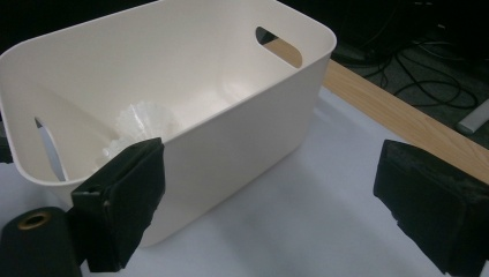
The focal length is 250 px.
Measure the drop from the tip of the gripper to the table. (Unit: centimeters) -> 17.3 centimetres
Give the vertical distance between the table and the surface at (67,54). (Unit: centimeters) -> 12.6 centimetres
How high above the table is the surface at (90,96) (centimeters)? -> 7.4 centimetres
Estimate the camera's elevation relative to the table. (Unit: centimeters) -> 26.4 centimetres
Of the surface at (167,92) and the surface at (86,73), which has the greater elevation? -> The surface at (86,73)
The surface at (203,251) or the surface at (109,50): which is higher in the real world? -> The surface at (109,50)
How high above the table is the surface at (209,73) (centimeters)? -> 3.3 centimetres
